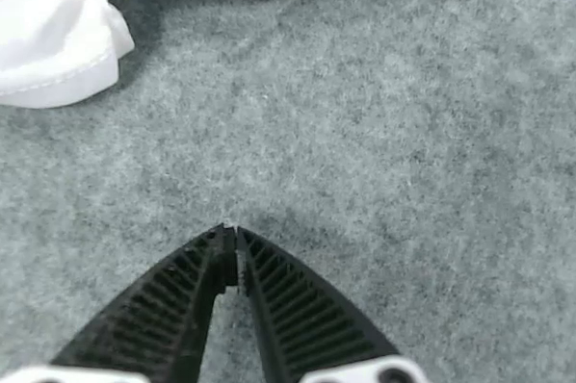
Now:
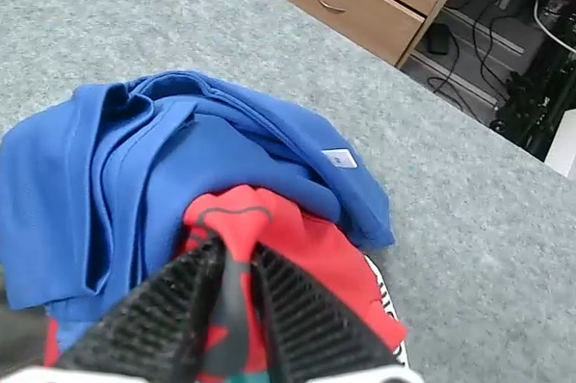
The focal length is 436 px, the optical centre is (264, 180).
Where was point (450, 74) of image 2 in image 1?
out of view
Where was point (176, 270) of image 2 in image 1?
on the gripper
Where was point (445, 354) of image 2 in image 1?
out of view
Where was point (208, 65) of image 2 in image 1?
out of view
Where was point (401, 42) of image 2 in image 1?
out of view
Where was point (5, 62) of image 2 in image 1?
out of view
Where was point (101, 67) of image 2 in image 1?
out of view
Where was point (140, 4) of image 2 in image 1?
out of view
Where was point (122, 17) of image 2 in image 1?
out of view
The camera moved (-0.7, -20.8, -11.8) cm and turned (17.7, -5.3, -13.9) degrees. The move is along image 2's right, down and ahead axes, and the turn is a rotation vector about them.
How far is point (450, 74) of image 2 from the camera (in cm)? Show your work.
Same point in image 1: out of view, so can't triangulate
Estimated depth ≈ 119.7 cm
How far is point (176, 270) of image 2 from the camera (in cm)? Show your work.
Same point in image 1: it moves with the camera, so can't triangulate
Estimated depth ≈ 11.0 cm
